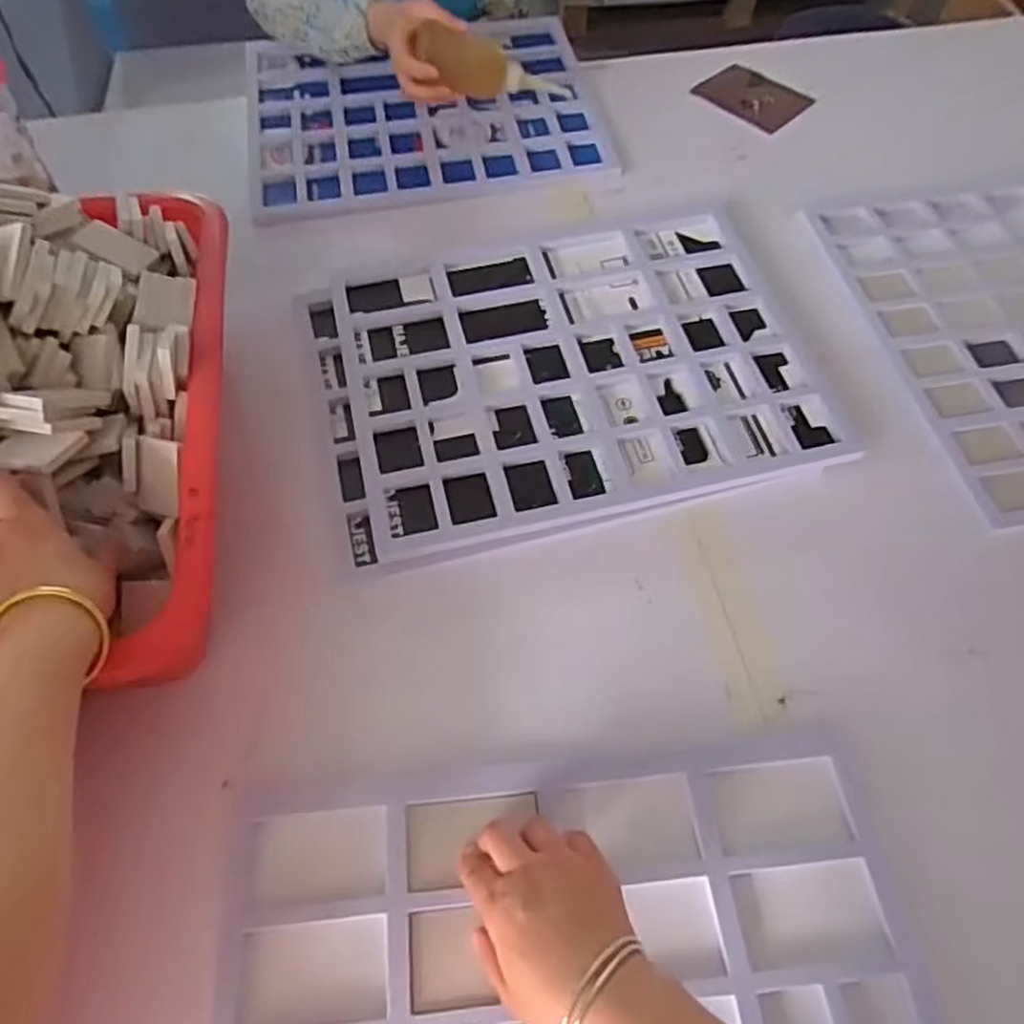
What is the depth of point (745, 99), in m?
0.939
